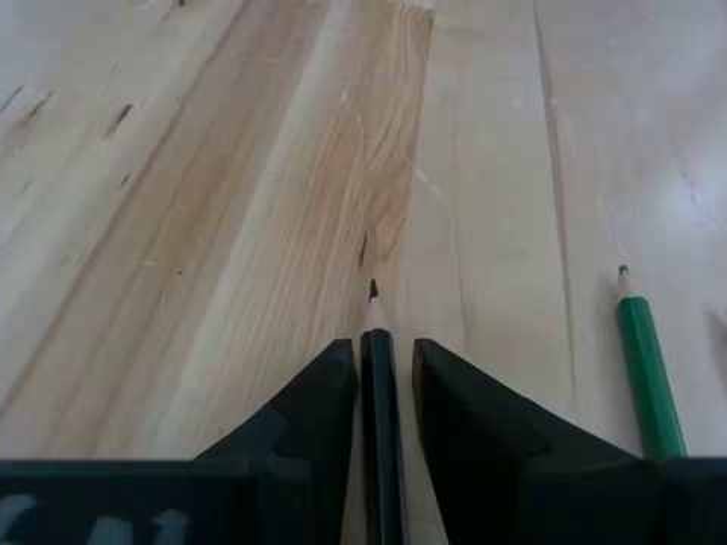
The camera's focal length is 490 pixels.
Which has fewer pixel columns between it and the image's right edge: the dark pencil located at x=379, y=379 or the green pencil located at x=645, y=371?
the green pencil
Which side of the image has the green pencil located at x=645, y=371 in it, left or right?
right
